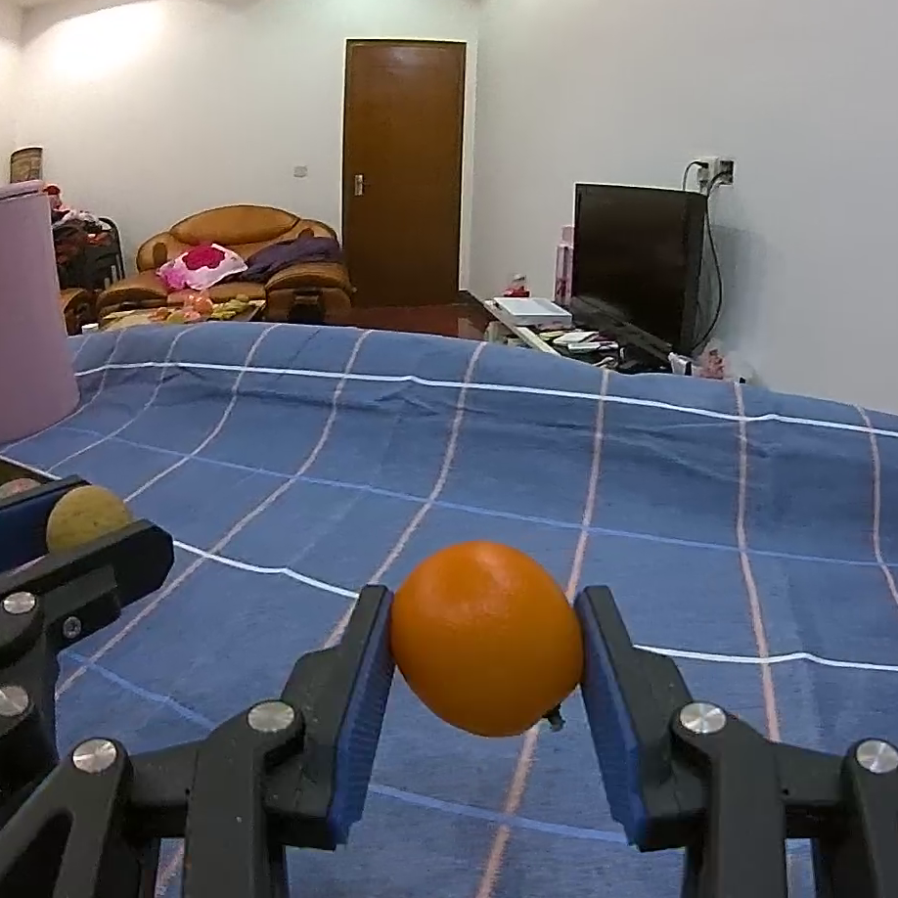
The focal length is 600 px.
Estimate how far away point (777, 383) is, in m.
1.360
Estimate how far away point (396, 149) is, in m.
4.004
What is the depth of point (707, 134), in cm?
149.4
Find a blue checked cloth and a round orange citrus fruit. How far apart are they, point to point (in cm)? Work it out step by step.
Blue checked cloth: pixel (758, 535), depth ≈ 31.5 cm
Round orange citrus fruit: pixel (486, 637), depth ≈ 10.1 cm
Difference in the image plane ≈ 15.9 cm
Depth difference = 31.5 - 10.1 = 21.4 cm
Total distance = √(difference in the image plane² + depth difference²) = √(15.9² + 21.4²) = 26.7 cm
